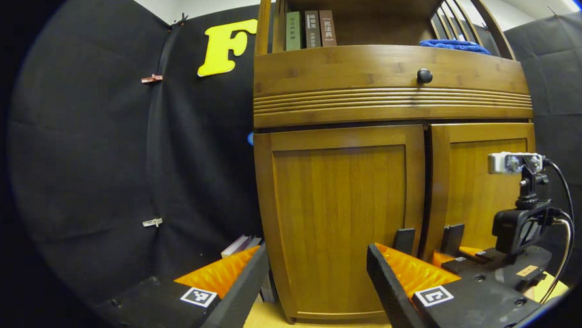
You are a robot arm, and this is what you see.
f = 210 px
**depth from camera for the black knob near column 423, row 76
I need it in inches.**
9.6 inches

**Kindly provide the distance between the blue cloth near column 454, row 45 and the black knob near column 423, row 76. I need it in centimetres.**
22.8 centimetres

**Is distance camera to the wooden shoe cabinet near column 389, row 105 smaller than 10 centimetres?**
no

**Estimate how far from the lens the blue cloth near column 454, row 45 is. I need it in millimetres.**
290 millimetres

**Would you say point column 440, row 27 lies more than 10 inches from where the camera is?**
yes

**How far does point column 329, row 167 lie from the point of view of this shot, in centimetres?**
32.5 centimetres

